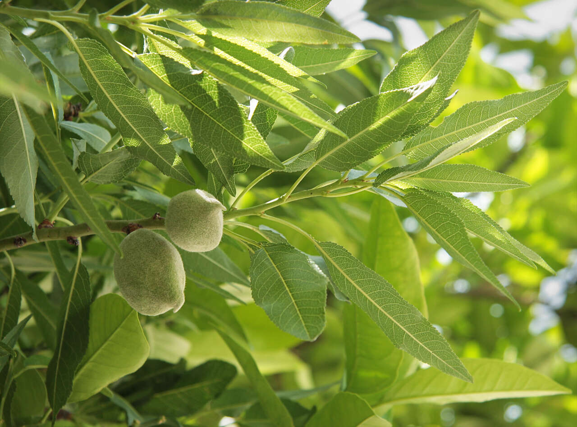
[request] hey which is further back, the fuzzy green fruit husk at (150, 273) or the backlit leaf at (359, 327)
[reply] the backlit leaf
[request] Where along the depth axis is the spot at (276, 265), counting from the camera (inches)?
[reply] 13.1 in
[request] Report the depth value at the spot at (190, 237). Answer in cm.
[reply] 30.8 cm
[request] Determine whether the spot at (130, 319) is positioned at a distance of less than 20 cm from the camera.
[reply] no
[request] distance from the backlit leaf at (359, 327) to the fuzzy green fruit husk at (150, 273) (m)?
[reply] 0.140 m
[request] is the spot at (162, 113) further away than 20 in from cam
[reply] no
